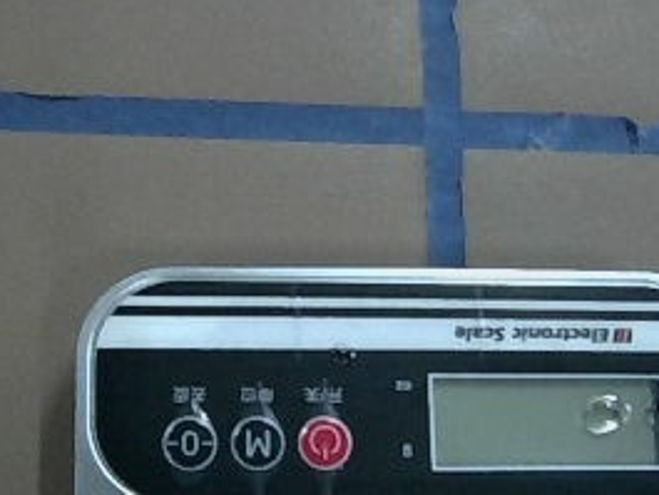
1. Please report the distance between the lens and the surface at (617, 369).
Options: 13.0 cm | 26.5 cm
26.5 cm
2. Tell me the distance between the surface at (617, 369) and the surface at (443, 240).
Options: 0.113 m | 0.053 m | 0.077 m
0.053 m
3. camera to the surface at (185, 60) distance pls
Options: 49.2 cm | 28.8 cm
28.8 cm
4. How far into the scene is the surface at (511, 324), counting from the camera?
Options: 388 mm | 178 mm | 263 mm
263 mm
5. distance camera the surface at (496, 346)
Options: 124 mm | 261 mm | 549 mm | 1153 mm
261 mm
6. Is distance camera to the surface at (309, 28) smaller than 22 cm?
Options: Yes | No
No
